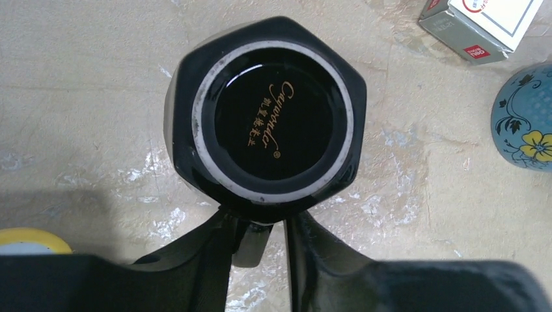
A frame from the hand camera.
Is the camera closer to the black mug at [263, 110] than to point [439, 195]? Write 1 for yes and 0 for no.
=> 1
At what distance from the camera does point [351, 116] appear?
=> Approximately 9.1 cm.
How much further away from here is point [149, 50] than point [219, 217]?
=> Roughly 5.8 cm.
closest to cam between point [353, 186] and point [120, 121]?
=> That's point [120, 121].
